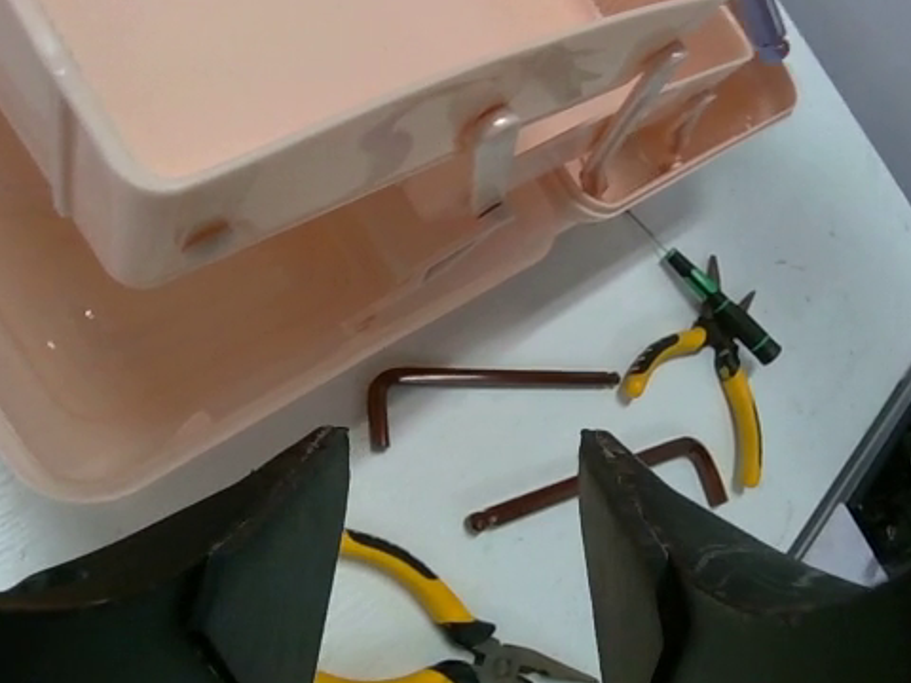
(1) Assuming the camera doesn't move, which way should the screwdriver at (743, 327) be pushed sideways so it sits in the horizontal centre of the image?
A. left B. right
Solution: A. left
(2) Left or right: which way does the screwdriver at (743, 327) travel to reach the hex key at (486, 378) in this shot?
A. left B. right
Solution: A. left
